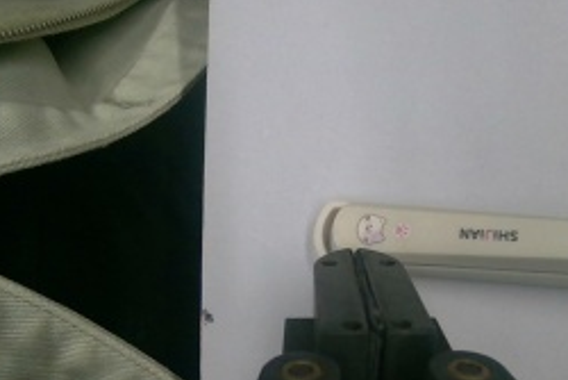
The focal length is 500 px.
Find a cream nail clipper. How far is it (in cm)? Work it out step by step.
Position in the image: (482, 244)
Opposite edges: (479, 279), (485, 214)
Size in the image = √((485 - 479)² + (279 - 214)²) = 65 px
True size ≈ 1.5 cm
Depth = focal length × true size / size in the image = 500 × 1.5 / 65 = 11.5 cm
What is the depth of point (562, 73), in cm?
12.3
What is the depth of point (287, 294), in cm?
11.8
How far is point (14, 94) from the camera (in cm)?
17.1
